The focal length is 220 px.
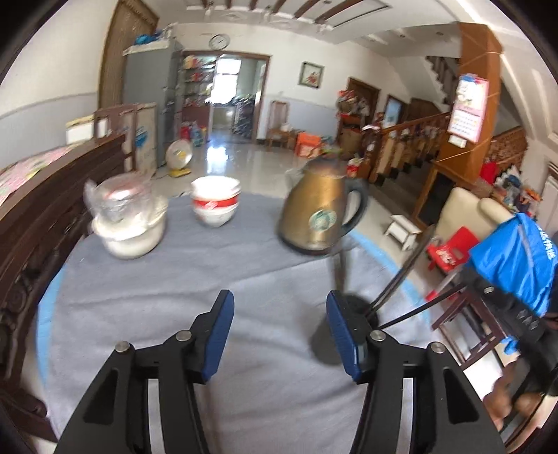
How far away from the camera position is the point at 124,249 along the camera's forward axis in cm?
36.4

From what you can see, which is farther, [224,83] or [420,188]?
[224,83]

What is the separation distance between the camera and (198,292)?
1.200 ft

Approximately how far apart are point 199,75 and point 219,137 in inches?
59.87

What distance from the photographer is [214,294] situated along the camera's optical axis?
1.220 feet

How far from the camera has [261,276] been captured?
43.1 cm

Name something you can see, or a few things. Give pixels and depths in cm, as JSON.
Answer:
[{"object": "stacked bowls", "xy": [215, 202], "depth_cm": 47.4}, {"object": "counter", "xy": [140, 314], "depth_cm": 29.7}, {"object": "utensil holder", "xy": [323, 342], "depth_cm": 27.9}, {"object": "white bowl", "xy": [127, 220], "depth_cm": 33.6}]

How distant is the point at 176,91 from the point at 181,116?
2.389 feet

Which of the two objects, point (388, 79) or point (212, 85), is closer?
point (212, 85)

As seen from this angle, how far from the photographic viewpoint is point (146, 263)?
0.393 metres

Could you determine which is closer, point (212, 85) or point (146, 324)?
point (146, 324)

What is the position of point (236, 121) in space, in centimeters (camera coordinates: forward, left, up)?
(413.2, 92.0, 260.9)

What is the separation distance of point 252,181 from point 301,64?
311.3 centimetres

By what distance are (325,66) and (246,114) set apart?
6.764ft

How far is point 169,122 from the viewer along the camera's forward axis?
237.7 centimetres

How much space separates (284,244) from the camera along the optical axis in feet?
1.742

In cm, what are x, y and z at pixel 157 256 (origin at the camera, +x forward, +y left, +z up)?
(41.7, 26.6, -3.7)

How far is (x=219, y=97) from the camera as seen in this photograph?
3.681m
